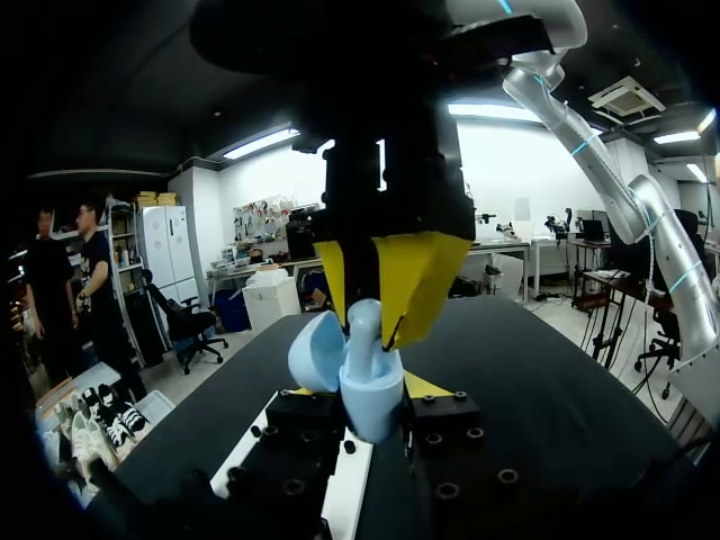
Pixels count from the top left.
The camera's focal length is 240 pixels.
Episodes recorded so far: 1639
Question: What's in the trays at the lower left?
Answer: Those are several pairs of shoes.

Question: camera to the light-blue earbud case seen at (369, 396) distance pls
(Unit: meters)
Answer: 0.08 metres

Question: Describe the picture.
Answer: In a workshop-like room, grippers with yellow fingers hold a small light-blue case with its lid open and a matching piece at its top, above a dark table, with a silver robot arm on the right and two people standing on the left.

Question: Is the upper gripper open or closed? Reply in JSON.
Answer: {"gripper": "closed"}

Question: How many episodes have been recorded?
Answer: 1639 episodes have been recorded so far.

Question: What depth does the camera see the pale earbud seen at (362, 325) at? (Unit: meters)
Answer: 0.09 metres

